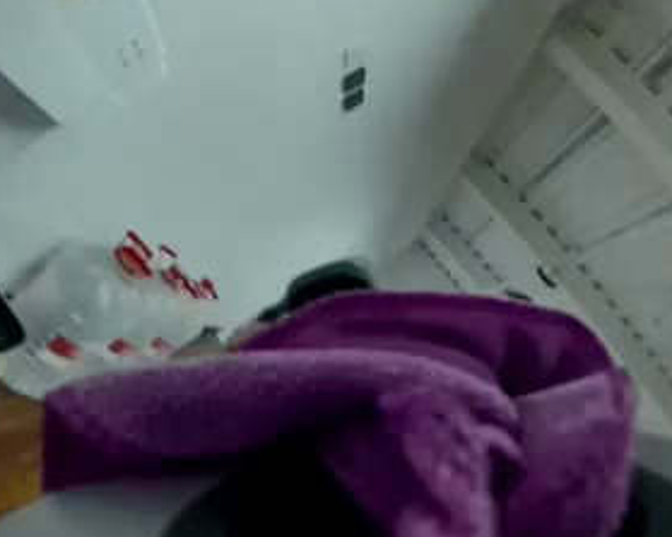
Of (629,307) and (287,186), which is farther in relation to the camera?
(629,307)

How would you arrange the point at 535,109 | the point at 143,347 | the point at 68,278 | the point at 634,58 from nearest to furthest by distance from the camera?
the point at 68,278
the point at 143,347
the point at 634,58
the point at 535,109

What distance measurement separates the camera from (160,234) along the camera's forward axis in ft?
4.12

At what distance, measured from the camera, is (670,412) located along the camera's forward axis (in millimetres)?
2687

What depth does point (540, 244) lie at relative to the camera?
3.19 m

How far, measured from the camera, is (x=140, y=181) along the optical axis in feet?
3.24

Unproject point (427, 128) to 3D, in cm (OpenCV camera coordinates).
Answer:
(52.9, -83.4, 201.4)

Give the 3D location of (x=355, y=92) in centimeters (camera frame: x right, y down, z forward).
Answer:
(5.8, -66.6, 129.0)

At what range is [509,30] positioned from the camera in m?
1.48

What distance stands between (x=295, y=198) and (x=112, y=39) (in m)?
1.53

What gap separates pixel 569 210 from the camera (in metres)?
2.76

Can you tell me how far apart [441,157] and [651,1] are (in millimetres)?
1766

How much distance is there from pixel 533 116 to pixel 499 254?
7.293 ft

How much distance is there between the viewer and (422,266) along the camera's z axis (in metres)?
5.93

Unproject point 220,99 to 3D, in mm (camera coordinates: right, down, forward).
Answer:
(-325, -449, 929)

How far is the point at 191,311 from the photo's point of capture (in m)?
1.34

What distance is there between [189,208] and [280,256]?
105.7 cm

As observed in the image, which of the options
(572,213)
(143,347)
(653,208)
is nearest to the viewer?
(143,347)

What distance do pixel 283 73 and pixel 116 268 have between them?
708 mm

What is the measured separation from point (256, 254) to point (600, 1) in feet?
7.88

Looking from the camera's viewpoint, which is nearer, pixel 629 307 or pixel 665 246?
pixel 665 246

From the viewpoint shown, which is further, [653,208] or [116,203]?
[653,208]

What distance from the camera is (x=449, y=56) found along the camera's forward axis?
4.687 ft
